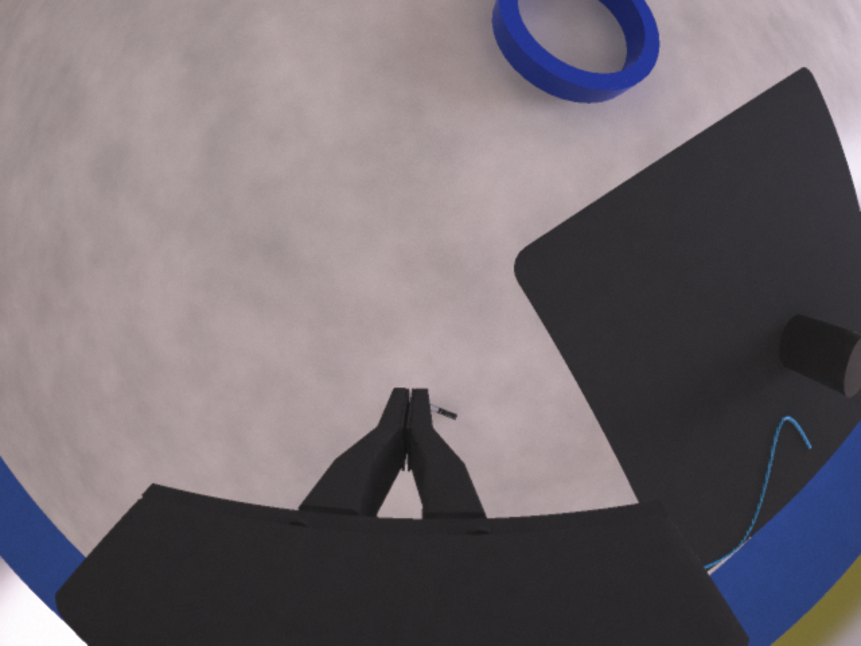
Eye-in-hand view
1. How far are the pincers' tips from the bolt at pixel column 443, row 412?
Around 8.7 cm to the bolt at pixel column 443, row 412.
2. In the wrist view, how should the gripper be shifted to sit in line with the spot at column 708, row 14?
Shift 20.6 cm right and 23.8 cm up.
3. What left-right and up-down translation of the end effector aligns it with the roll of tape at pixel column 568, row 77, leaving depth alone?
About 7.6 cm right and 14.3 cm up.
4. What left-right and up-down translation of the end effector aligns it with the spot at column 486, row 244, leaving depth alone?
Move the gripper 3.6 cm right and 5.3 cm up.
